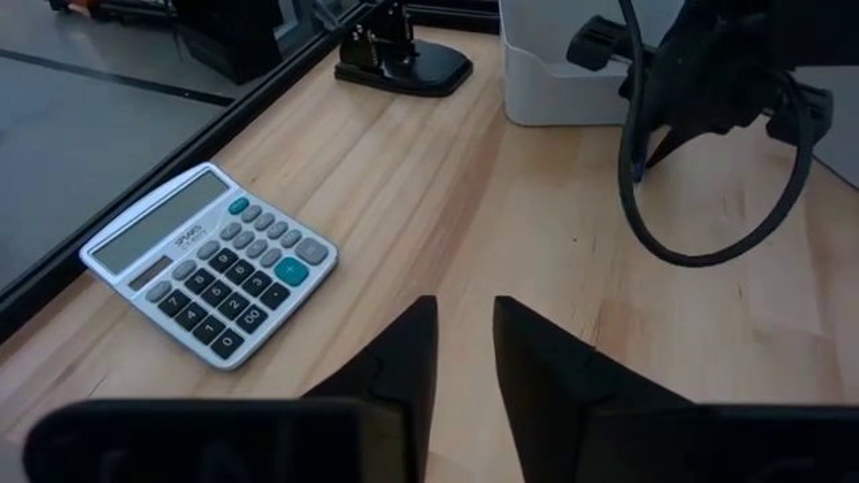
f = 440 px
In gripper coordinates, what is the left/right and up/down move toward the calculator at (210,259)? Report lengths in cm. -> To line the gripper up with the calculator at (210,259) in its own frame, it should move 17.4 centimeters to the left and 6.3 centimeters down.
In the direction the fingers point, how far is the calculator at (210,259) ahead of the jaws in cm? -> Only counting the approach direction, the calculator at (210,259) is forward of the fingertip plane by 19.8 centimeters.
